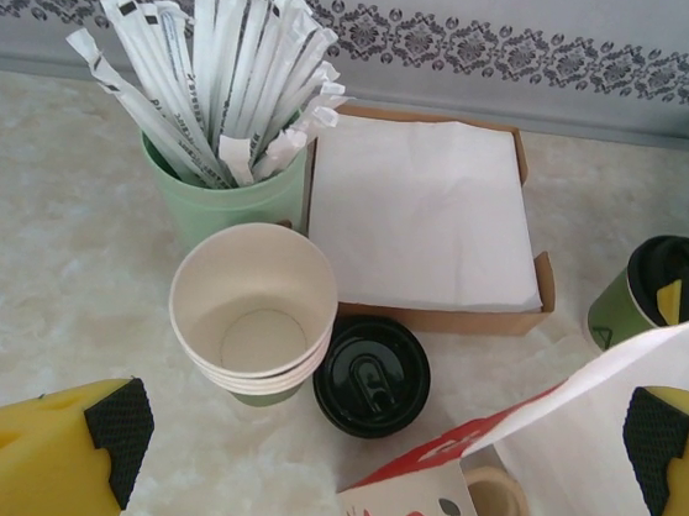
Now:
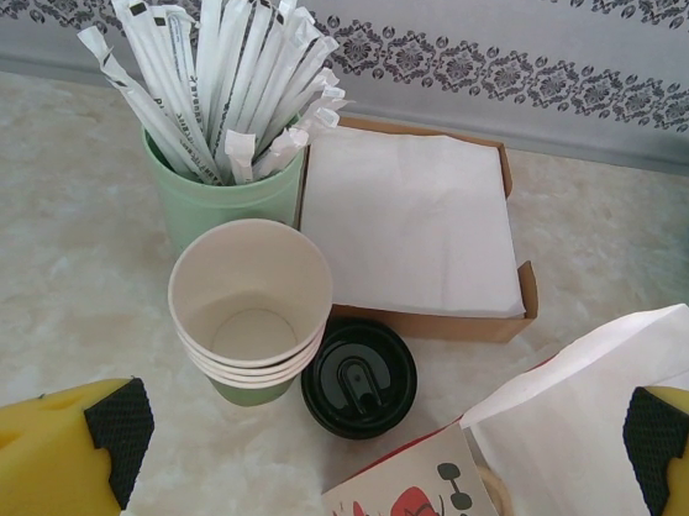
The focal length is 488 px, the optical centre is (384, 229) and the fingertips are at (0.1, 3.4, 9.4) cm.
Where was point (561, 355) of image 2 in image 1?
[577, 373]
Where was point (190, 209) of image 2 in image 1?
[192, 212]
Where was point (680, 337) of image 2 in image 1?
out of view
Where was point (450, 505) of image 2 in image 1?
out of view
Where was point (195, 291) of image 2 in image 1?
[198, 297]
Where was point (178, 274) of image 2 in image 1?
[178, 283]
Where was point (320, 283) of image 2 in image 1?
[325, 286]
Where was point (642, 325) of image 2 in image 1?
[662, 339]
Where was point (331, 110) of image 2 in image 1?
[330, 108]
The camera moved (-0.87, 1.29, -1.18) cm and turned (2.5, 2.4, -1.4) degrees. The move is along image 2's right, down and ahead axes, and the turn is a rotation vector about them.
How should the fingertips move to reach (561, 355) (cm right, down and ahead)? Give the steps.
Match in image 1: (577, 373)
Lens distortion: small
Without the rotation = (577, 373) rotated by (-2.5, -2.4, 1.4) degrees = (552, 398)
Shift in y = 398 − 355 = 43 px
Pixels from centre = 398 − 229 = 169 px
Depth = (focal length × move down − pixels from centre × move ahead) ÷ shift = (488 × 1.29 − 169 × (-1.18)) ÷ 43 = (629.52 − (-199.42)) ÷ 43 = 828.94 ÷ 43 = 19.3 cm
Right of the camera = (x − centre x) × depth ÷ focal length = (561 − 384) × 19.3 ÷ 488 = 7.0 cm
Down from the camera = (y − centre y) × depth ÷ focal length = (355 − 229) × 19.3 ÷ 488 = 5.0 cm
Offset = (right, down, depth) − fingertips = (7.0, 5.0, 19.3) − (0.1, 3.4, 9.4) = (6.9, 1.6, 9.9) cm
Between the fingers? no
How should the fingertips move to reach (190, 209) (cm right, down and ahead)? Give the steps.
Match in image 1: (192, 212)
Lens distortion: small
Without the rotation = (192, 212) rotated by (-2.5, -2.4, 1.4) degrees = (168, 228)
Shift in x = 168 − 190 = -22 px
Pixels from centre = 168 − 384 = -216 px
Depth = (focal length × move right − pixels from centre × move ahead) ÷ shift = (488 × (-0.87) − (-216) × (-1.18)) ÷ (-22) = (-424.56 − 254.88) ÷ (-22) = -679.44 ÷ (-22) = 30.9 cm
Right of the camera = (x − centre x) × depth ÷ focal length = (190 − 384) × 30.9 ÷ 488 = -12.3 cm
Down from the camera = (y − centre y) × depth ÷ focal length = (209 − 229) × 30.9 ÷ 488 = -1.3 cm
Offset = (right, down, depth) − fingertips = (-12.3, -1.3, 30.9) − (0.1, 3.4, 9.4) = (-12.4, -4.7, 21.5) cm
Between the fingers? no
